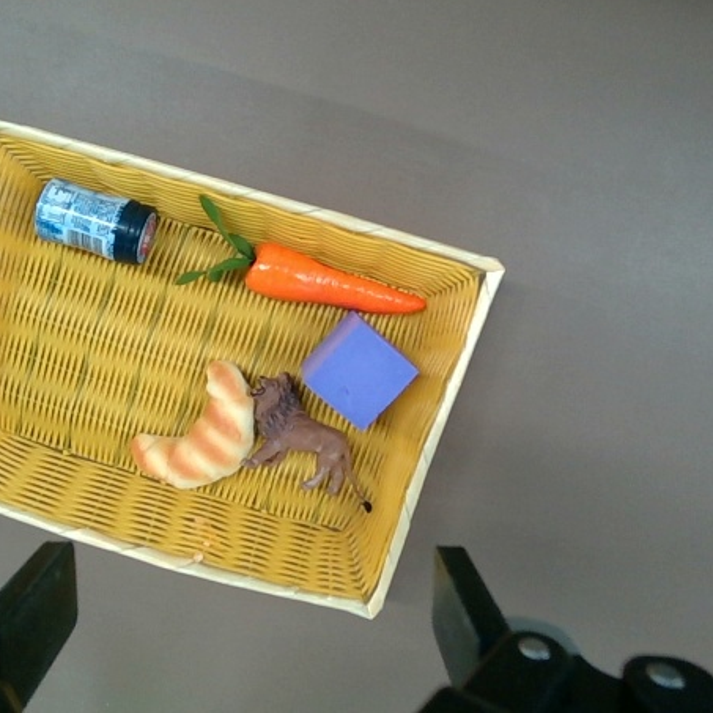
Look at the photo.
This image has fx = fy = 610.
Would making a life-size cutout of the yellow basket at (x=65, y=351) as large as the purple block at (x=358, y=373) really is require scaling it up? no
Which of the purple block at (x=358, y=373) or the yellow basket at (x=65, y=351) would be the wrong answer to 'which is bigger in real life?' the purple block
